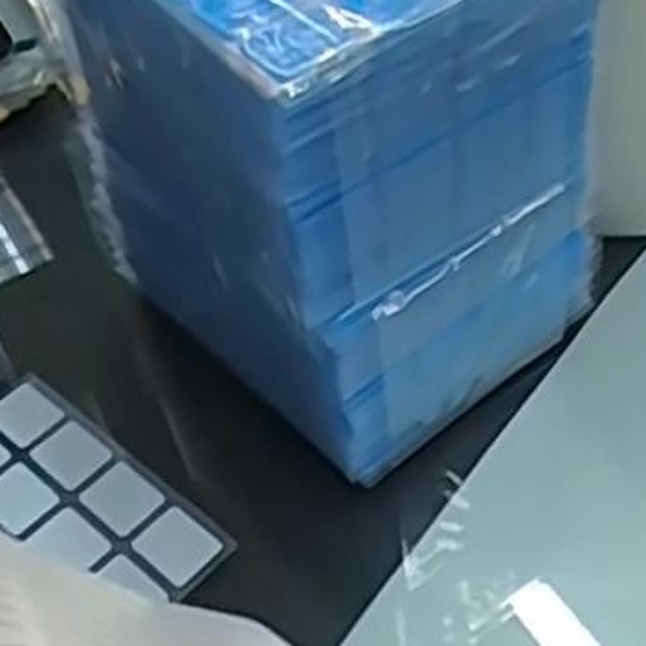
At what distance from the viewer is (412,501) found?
315 millimetres

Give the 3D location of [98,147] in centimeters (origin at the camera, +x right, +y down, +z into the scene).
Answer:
(-6.5, -5.1, 33.7)

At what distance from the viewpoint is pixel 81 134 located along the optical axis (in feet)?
1.10

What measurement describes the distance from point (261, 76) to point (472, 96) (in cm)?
5.7

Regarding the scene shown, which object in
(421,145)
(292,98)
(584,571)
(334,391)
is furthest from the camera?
(584,571)

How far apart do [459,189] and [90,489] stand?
0.434ft

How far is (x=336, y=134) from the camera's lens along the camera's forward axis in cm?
23.8

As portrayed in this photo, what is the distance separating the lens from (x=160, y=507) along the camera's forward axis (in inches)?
12.47

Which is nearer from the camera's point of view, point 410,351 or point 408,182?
point 408,182

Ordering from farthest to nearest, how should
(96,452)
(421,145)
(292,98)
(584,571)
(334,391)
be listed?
(584,571) > (96,452) > (334,391) > (421,145) > (292,98)

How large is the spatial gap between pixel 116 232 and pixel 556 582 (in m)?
0.28

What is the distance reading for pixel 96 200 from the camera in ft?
1.17

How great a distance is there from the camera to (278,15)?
23.6 centimetres

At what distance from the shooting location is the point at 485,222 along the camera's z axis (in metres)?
0.29

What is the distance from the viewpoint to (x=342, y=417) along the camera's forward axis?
293 mm

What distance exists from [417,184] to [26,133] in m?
0.23

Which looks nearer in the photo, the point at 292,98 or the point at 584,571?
the point at 292,98

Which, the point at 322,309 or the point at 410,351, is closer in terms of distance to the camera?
the point at 322,309

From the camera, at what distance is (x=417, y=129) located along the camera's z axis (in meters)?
0.25

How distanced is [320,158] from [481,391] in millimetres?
115

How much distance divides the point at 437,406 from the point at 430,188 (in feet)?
0.24

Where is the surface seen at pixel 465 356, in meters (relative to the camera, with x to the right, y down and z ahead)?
(0.038, 0.009, 0.313)

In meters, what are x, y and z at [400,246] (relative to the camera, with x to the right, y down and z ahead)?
(0.018, -0.018, 0.275)
